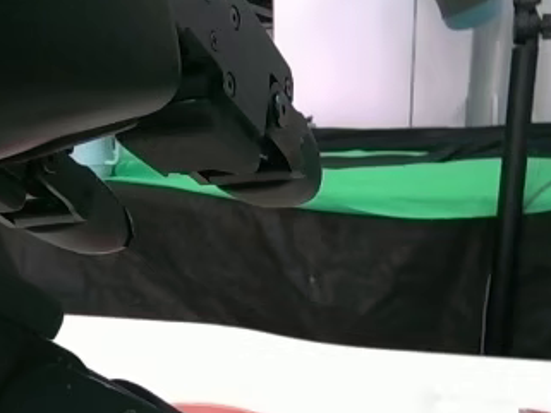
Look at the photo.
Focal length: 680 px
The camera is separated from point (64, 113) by 0.082 metres.
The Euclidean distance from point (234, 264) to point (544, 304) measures 0.367 metres.
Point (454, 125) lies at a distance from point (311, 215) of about 1.415 metres.
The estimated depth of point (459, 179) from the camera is 0.880 metres.
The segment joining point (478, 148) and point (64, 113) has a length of 1.108 metres.
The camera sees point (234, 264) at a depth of 0.839 metres.
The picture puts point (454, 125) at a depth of 2.129 metres.
